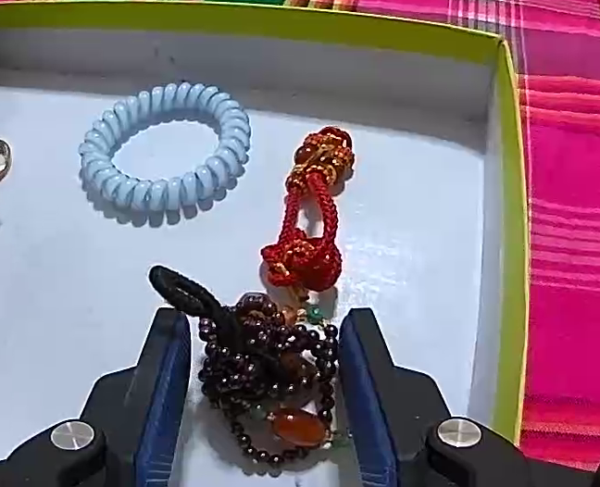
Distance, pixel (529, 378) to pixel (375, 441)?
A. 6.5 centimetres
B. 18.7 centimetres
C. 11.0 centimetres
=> A.
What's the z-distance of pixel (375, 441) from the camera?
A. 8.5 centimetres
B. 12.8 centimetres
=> A.
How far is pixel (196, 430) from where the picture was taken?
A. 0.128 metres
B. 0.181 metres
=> A.
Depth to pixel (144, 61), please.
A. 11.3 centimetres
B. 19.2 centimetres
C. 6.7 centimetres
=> B.
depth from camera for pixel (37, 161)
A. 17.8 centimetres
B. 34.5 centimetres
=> A.
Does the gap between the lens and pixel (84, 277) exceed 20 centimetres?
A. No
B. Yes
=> A.
